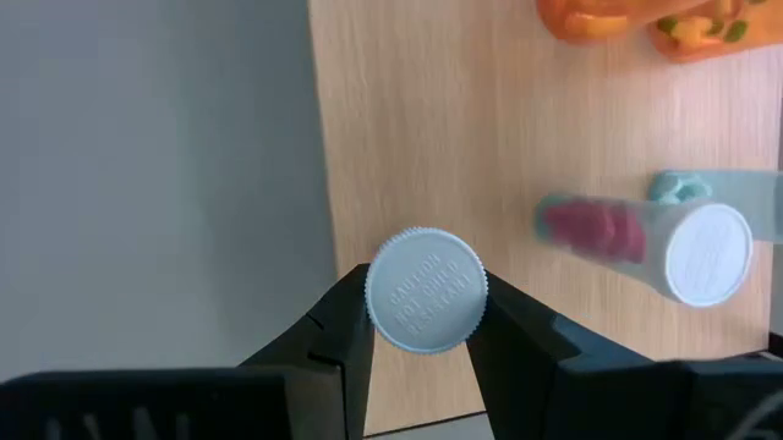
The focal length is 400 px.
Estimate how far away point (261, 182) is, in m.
0.175
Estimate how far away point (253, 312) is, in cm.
18.2
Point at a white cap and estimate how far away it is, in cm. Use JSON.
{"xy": [425, 287], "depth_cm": 8.5}
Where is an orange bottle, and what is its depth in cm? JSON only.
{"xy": [727, 26], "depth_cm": 14.6}
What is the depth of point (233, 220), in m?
0.175
